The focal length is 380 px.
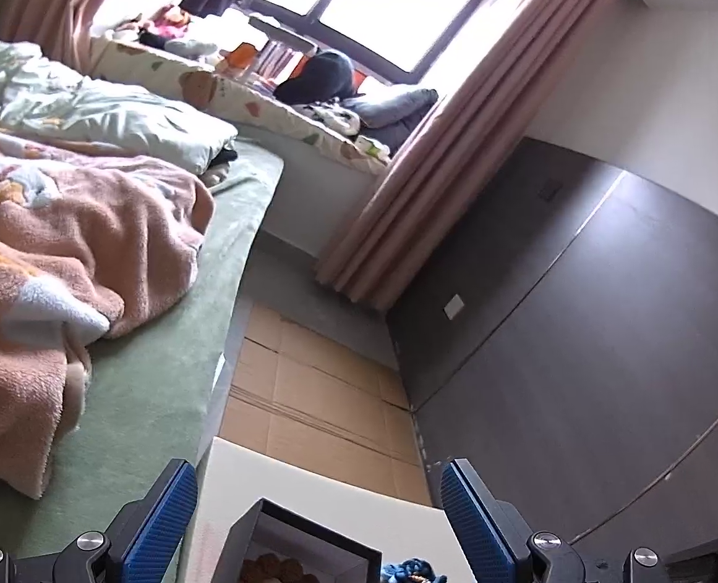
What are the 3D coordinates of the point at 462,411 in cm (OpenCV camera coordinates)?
(34.4, 37.4, 115.9)

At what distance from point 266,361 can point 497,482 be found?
0.773m

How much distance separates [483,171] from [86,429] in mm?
1673

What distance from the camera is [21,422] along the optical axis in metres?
0.144

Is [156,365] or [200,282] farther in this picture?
[200,282]

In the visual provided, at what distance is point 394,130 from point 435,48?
1045 mm

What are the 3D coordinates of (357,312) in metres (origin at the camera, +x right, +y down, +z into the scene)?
(-0.006, 0.102, 1.816)

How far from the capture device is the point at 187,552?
198 mm

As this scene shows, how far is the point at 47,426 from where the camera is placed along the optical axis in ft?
0.526

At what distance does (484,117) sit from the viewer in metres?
1.418

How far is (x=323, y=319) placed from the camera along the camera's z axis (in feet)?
5.154

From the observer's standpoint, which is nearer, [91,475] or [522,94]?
[91,475]

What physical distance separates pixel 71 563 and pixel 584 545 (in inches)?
35.26

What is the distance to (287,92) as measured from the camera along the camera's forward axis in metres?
1.626

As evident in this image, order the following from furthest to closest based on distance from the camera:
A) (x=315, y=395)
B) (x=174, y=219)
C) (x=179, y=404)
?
(x=315, y=395)
(x=174, y=219)
(x=179, y=404)

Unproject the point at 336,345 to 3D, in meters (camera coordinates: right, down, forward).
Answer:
(-0.086, 0.210, 1.467)

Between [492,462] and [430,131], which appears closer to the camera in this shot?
[492,462]

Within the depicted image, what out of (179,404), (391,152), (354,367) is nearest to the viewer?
(179,404)

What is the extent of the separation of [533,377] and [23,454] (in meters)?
1.101

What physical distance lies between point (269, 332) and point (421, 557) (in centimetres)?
104.4

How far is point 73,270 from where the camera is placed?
0.849 ft

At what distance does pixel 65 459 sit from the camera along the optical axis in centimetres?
19.0

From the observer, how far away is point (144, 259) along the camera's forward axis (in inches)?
14.00
